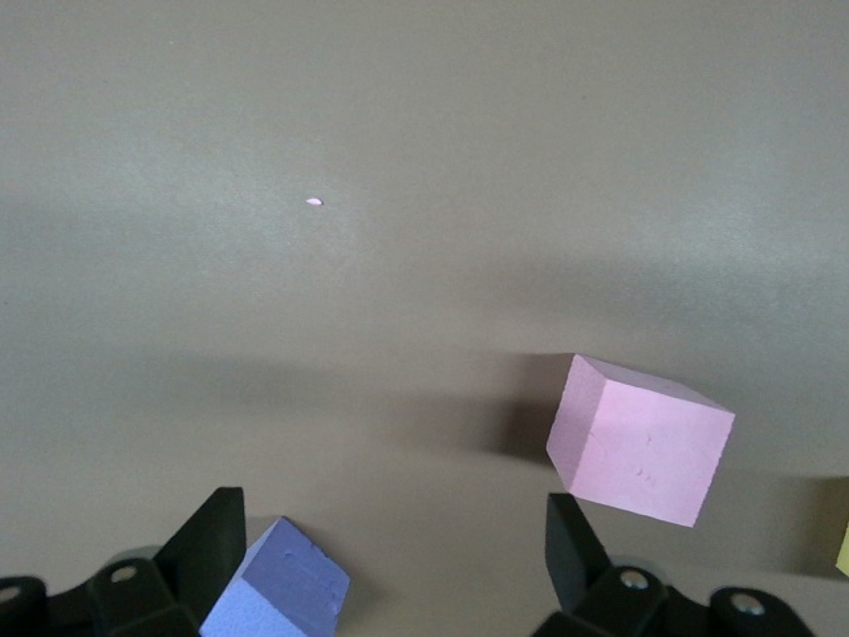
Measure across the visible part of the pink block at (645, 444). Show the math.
Actual size ≈ 8.0 cm
Edges: (556, 418), (715, 466)
Size in pixels = √((715 - 556)² + (466 - 418)²) = 166 px
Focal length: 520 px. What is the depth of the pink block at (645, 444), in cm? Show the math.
Distance from the camera = focal length × actual size / size in pixels = 520 × 8.0 / 166 = 25.1 cm
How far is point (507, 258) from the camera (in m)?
0.287
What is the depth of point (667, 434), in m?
0.239
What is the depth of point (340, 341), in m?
0.296
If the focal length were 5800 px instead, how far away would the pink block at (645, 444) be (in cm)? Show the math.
Distance from the camera = focal length × actual size / size in pixels = 5800 × 8.0 / 166 = 279.5 cm
